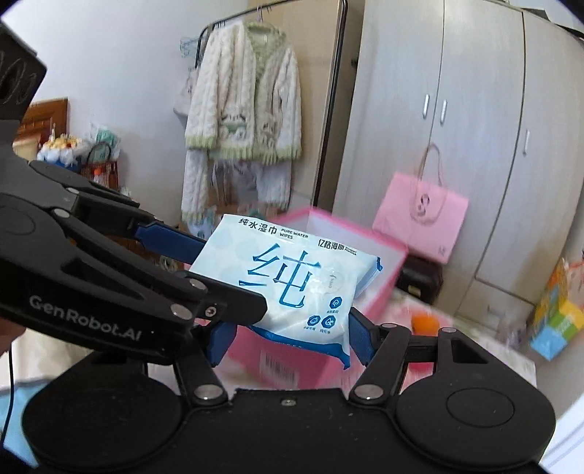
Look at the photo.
Estimate how far pixel 339,163 lies from the knitted cardigan at pixel 245,102 in the physical scene. Answer: About 55.2 cm apart.
depth from camera for the knitted cardigan at pixel 245,102 Answer: Estimated at 99.3 cm.
Tell me how far into the scene pixel 277,286 sits, measured from the camera. Answer: The depth is 14.5 cm.
How much further from the lens than pixel 211,380 is pixel 357,54? Answer: by 93.6 cm
I'd like the distance from the camera to pixel 156,121. Answer: Depth: 130.0 cm.
